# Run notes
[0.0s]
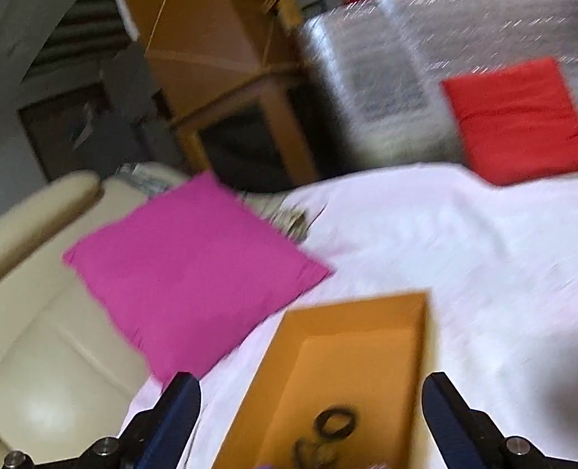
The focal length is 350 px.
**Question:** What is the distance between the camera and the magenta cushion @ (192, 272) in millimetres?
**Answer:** 574 mm

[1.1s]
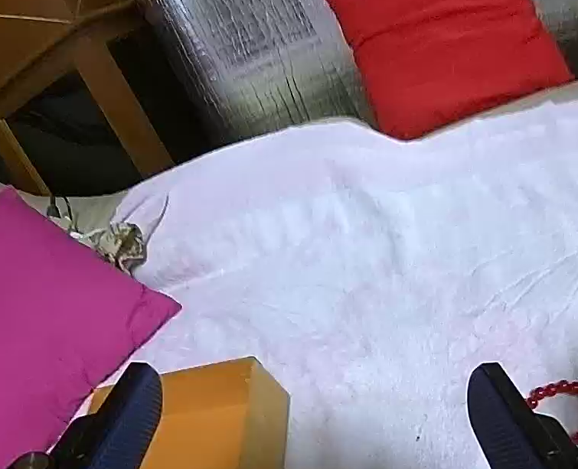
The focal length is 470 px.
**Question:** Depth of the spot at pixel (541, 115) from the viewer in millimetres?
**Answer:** 611 mm

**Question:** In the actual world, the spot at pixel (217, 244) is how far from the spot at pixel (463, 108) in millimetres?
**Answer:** 488 mm

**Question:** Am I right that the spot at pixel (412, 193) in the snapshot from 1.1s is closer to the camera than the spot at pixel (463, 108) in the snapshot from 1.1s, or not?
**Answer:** Yes

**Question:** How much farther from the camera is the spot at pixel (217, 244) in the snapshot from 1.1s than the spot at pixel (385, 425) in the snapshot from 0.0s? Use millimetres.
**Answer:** 406 mm

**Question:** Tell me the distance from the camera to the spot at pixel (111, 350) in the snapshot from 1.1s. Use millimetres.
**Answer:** 576 mm

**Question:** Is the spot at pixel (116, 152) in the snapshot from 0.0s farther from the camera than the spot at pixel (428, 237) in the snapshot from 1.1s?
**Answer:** Yes

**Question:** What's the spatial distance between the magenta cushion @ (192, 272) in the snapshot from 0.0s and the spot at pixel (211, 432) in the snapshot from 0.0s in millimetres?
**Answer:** 273 mm

